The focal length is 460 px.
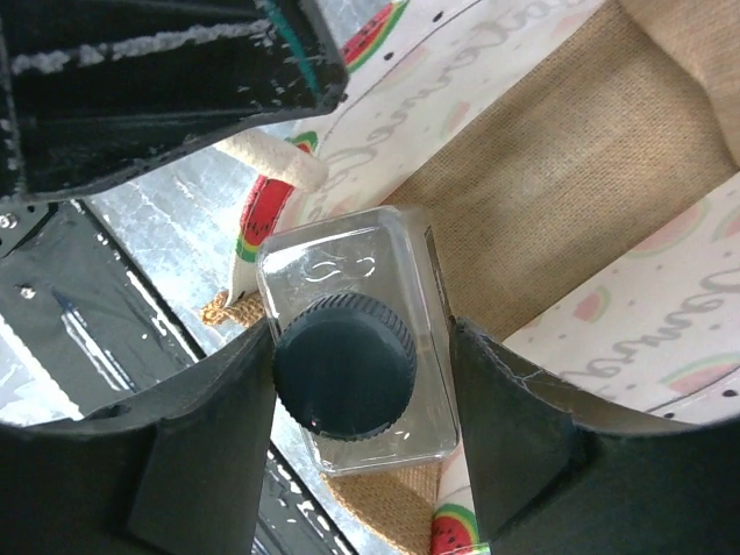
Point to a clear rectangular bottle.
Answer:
[347,267]

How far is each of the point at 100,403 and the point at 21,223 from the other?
0.469 ft

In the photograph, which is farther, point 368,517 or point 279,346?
point 368,517

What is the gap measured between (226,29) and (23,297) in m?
0.356

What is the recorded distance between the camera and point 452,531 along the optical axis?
15.2 centimetres

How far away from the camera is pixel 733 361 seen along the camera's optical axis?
0.525 ft

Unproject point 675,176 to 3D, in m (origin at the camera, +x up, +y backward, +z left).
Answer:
(0.054, -0.241, -0.164)

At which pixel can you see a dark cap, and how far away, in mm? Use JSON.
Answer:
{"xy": [344, 367], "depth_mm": 109}

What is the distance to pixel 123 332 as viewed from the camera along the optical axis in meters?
0.331

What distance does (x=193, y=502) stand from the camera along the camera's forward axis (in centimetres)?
7.2

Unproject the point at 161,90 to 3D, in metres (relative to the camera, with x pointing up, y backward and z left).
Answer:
(0.033, -0.080, 0.037)

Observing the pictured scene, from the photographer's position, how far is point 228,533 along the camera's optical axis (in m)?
0.090

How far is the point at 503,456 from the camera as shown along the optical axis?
8.9 centimetres

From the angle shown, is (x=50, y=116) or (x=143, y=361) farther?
(x=143, y=361)

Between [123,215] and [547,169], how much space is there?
27.7 centimetres

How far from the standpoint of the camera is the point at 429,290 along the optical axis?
0.440ft

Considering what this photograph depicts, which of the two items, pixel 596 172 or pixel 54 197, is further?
pixel 596 172

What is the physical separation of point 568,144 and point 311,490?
28.8 centimetres

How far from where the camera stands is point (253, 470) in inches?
4.21
